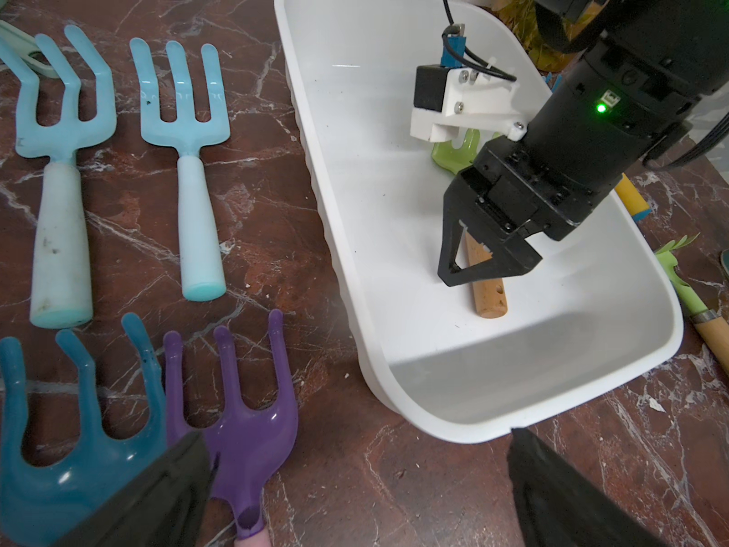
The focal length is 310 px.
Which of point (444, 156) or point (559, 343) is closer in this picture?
point (559, 343)

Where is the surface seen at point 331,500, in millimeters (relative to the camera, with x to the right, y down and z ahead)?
(-20, 127, 183)

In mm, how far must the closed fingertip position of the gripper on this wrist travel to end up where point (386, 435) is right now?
122

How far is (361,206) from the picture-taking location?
0.268 m

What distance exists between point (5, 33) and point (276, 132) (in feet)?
0.709

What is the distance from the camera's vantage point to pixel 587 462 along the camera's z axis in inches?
9.42

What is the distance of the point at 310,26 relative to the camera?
10.91 inches

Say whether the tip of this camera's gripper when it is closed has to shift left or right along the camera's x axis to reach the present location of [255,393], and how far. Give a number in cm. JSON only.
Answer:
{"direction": "left", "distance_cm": 6.7}

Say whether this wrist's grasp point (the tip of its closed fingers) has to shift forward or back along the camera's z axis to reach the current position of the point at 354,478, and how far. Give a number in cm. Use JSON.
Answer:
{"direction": "forward", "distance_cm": 9.5}

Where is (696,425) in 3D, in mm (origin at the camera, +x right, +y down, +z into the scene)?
(300, 129, 284)

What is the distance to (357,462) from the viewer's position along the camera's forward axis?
195 mm

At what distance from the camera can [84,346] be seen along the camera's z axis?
6.98 inches

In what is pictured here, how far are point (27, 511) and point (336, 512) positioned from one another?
150 mm

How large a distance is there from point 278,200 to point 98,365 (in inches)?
6.11

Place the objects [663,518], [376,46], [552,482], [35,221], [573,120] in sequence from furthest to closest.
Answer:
[376,46] > [663,518] > [35,221] > [573,120] > [552,482]

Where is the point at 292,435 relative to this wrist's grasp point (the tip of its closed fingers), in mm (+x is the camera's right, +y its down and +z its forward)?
(-42, 42, 90)

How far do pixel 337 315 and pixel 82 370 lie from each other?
151mm

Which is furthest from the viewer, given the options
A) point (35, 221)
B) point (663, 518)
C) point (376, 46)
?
point (376, 46)

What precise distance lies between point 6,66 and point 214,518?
344 millimetres

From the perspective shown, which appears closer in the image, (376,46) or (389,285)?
(389,285)

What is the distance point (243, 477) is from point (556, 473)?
0.159m

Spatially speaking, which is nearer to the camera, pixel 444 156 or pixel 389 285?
pixel 389 285

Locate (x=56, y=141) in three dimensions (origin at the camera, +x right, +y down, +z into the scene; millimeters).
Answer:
(-216, -87, 209)

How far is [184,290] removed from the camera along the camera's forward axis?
18.8 centimetres

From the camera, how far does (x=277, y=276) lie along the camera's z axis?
0.226 metres

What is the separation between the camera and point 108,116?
8.80 inches

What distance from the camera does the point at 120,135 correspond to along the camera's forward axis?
0.234 meters
